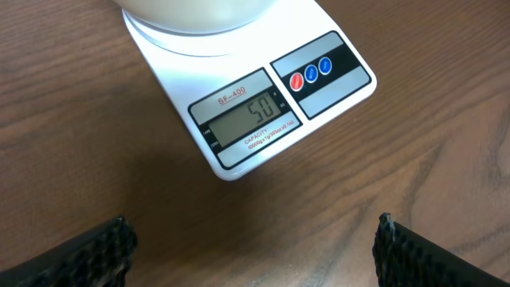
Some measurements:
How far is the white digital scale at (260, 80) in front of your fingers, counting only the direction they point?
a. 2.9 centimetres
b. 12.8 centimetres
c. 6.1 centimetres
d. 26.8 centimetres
b
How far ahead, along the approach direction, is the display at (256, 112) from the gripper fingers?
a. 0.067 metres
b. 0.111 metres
b
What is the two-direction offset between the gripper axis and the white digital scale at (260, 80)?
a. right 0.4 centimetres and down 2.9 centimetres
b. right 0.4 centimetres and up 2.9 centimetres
b
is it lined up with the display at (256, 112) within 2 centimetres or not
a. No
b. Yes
b
